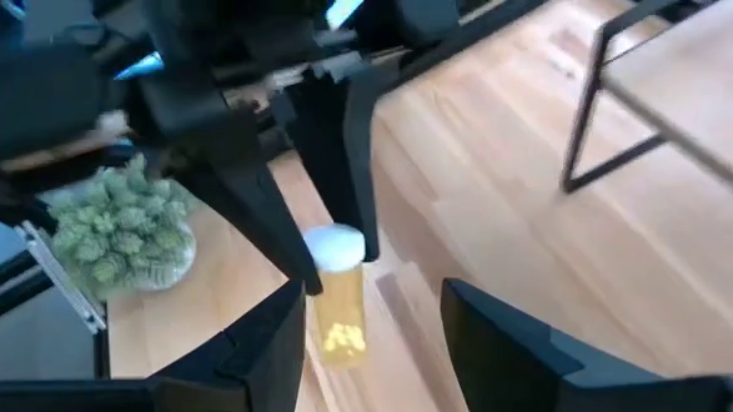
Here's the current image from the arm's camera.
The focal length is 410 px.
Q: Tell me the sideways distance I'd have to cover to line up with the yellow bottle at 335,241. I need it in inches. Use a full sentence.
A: The side-to-side move that centers the gripper on the yellow bottle at 335,241 is 0.5 inches left.
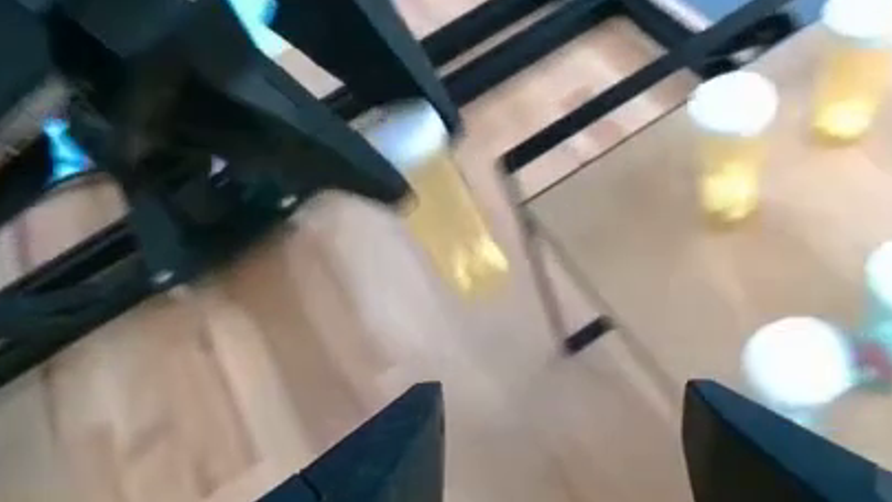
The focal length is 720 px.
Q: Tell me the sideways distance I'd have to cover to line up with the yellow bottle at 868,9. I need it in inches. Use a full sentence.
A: The side-to-side move that centers the gripper on the yellow bottle at 868,9 is 4.8 inches right.
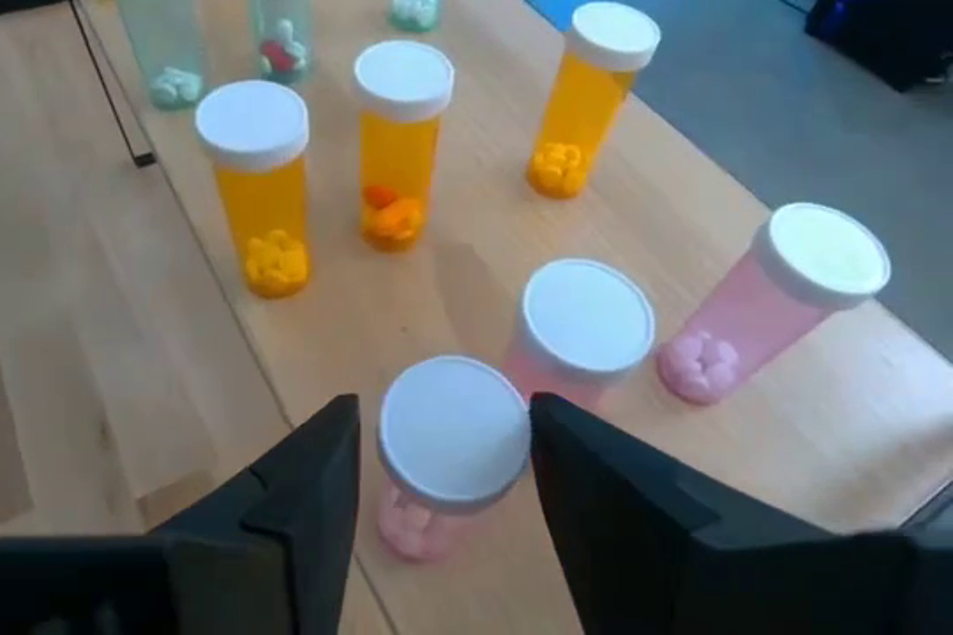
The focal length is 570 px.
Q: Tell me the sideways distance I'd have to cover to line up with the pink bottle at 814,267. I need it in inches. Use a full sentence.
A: The side-to-side move that centers the gripper on the pink bottle at 814,267 is 3.5 inches right.
